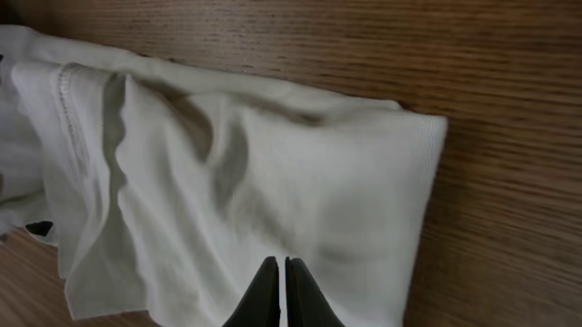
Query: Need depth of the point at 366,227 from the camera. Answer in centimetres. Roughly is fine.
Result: 13 centimetres
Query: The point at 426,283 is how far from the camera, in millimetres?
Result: 131 millimetres
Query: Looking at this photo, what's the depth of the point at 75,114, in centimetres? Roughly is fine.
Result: 19 centimetres
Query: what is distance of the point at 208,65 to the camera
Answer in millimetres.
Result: 156 millimetres
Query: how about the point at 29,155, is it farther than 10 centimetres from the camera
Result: Yes
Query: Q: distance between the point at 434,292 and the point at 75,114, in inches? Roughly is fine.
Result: 9 inches
